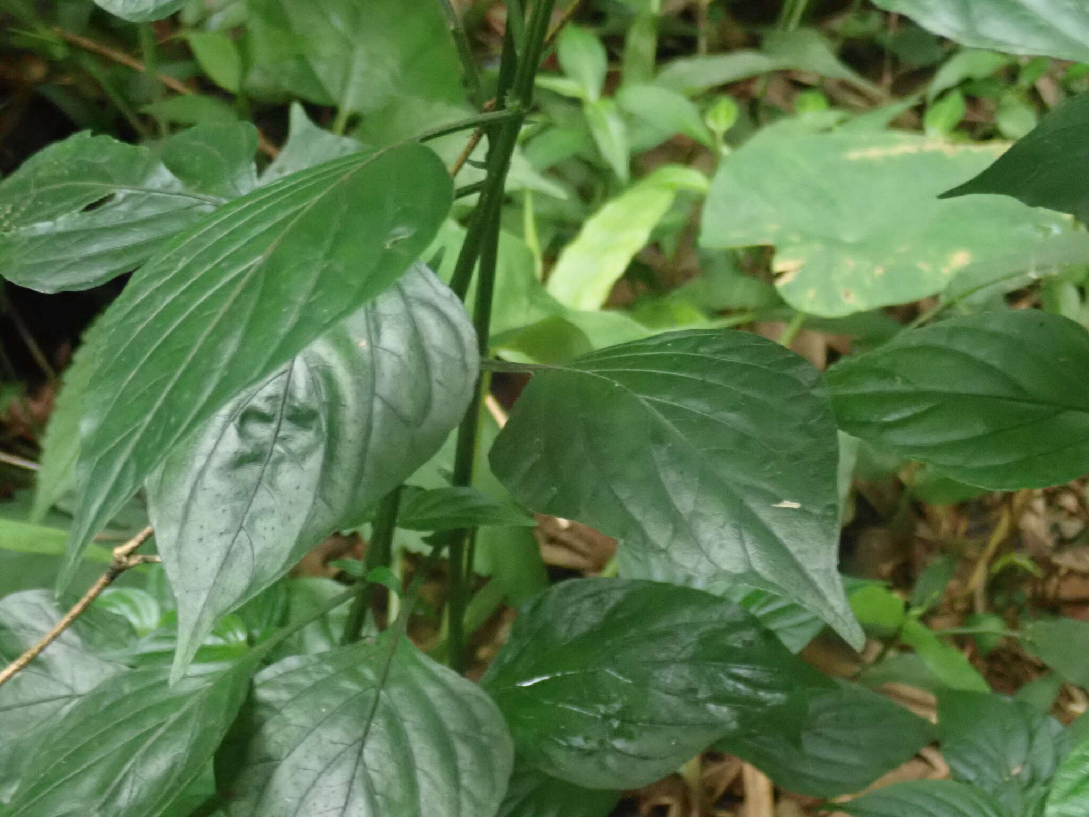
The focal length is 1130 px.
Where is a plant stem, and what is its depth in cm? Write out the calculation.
Pixel: (371, 563)
Edges: (349, 643), (399, 485)
Apparent size = sqrt((399 - 349)^2 + (643 - 485)^2) = 166 px
True size ≈ 4.2 cm
Depth = focal length * true size / apparent size = 1130 * 4.2 / 166 = 28.6 cm
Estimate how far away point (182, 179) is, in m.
0.284
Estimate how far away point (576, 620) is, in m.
0.294
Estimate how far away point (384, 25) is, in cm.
36.7
